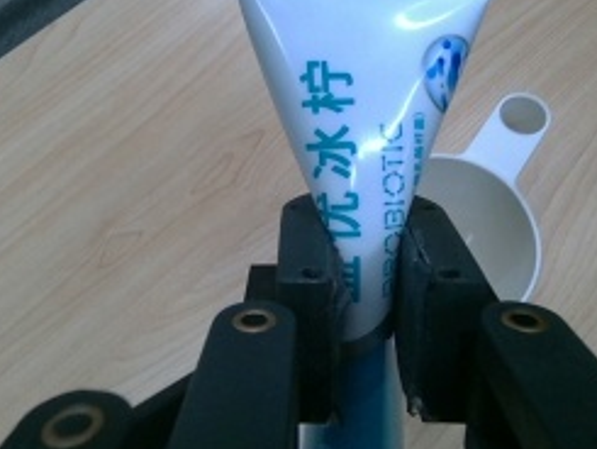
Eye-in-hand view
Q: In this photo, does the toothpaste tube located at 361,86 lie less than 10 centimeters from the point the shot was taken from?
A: Yes
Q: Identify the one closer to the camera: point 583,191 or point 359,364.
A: Point 359,364 is closer to the camera.
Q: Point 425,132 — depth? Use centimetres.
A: About 8.7 centimeters from the camera.
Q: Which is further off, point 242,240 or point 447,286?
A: Point 242,240 is more distant.
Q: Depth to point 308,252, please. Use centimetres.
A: I'd say 8.5 centimeters.
